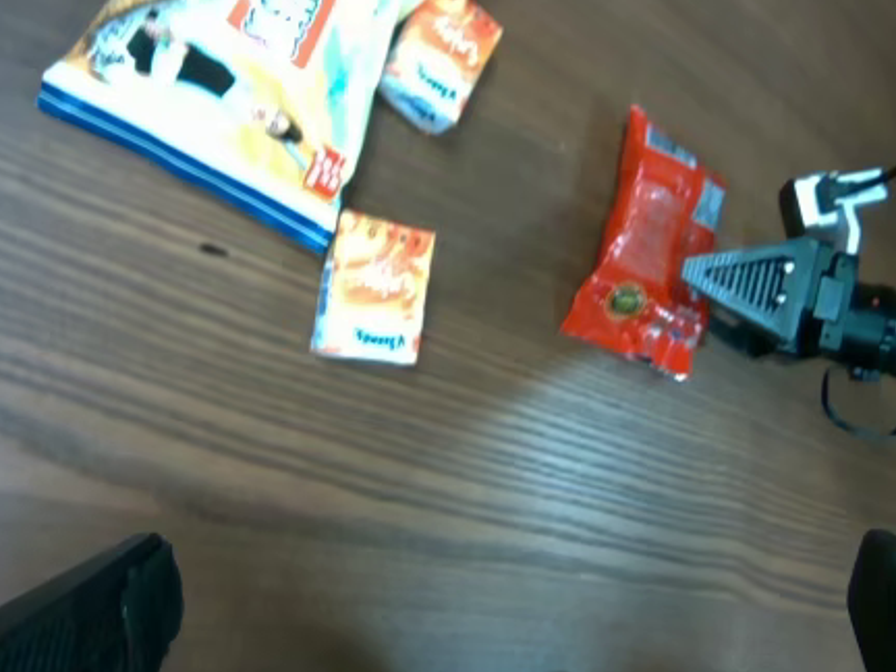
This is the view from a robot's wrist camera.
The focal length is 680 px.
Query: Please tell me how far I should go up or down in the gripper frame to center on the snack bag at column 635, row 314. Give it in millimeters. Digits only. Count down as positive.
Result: 119
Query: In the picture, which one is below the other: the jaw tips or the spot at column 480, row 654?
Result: the spot at column 480, row 654
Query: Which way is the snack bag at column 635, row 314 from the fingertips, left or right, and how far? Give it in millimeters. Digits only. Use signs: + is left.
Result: -82
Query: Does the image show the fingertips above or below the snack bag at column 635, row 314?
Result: below
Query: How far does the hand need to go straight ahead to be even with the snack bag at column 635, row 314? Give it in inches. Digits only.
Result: 14
